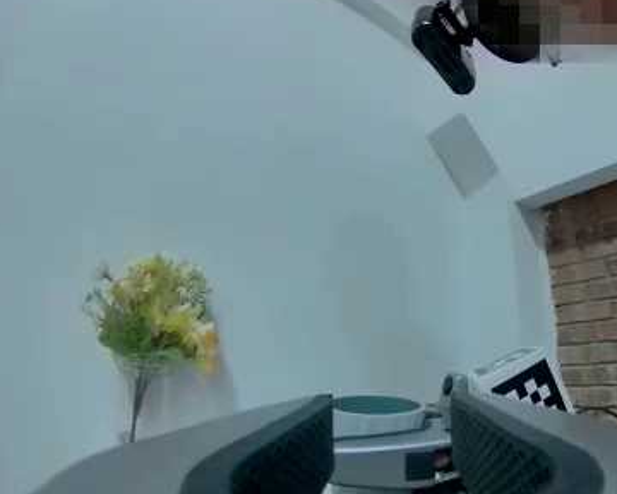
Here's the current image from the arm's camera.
<question>What is the distance between the camera and the spot at pixel (439, 458)? Use inches. Answer in JSON.</question>
<answer>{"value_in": 4.6}</answer>
<question>What's the range from the camera to the spot at pixel (244, 355)? Use inches. Answer in JSON.</question>
<answer>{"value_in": 15.8}</answer>
<question>If you measured straight from the spot at pixel (569, 446) to the spot at pixel (245, 120) with a ruler, what would you get? Use inches. Answer in JSON.</question>
<answer>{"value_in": 23.2}</answer>
<question>Next: the spot at pixel (237, 249) or the spot at pixel (569, 446), which is closer to the camera? Answer in JSON.</question>
<answer>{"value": "spot at pixel (569, 446)"}</answer>
<question>Find which of the spot at pixel (384, 158) and the spot at pixel (292, 158) lies farther from the camera. Answer in JSON.</question>
<answer>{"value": "spot at pixel (384, 158)"}</answer>
<question>Tell me the distance between the camera and the spot at pixel (245, 120). Use inches. Answer in JSON.</question>
<answer>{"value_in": 20.0}</answer>
